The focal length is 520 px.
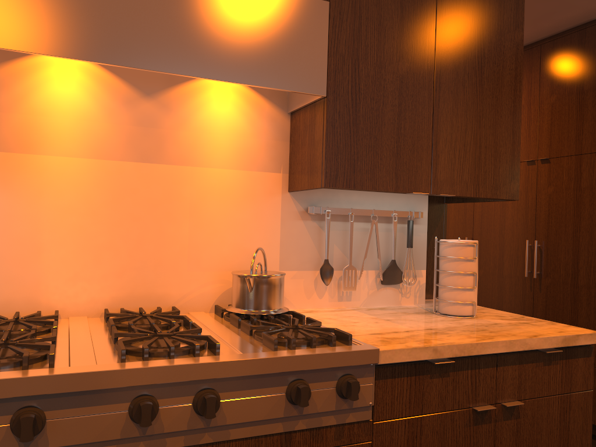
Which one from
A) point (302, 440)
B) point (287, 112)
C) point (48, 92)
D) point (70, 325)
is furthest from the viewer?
point (287, 112)

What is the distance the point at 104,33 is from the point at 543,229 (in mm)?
3051

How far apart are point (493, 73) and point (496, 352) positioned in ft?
3.60

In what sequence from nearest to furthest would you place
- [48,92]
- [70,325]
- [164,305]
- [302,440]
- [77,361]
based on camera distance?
[77,361]
[302,440]
[70,325]
[48,92]
[164,305]

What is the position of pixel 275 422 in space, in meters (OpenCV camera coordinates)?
(-0.06, 0.50, 1.29)

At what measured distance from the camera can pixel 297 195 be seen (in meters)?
2.02

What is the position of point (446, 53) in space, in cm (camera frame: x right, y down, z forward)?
(56, -63, 193)

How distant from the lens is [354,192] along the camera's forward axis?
212cm

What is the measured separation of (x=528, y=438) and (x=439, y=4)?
60.5 inches

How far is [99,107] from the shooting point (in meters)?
1.72

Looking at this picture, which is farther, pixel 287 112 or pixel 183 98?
pixel 287 112

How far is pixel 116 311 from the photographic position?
68.8 inches

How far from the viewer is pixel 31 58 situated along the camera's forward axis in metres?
1.64

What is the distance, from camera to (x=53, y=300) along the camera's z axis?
167cm

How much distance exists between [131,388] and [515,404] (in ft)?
3.78

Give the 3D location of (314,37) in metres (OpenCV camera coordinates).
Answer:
(0.05, -0.61, 1.70)

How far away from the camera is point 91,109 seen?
1712 millimetres

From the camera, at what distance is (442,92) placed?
192cm

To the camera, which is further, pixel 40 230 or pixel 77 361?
pixel 40 230

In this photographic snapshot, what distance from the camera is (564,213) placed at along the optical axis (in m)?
3.34

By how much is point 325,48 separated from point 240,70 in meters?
0.31

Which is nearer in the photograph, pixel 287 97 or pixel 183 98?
pixel 183 98

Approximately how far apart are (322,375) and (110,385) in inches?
20.4
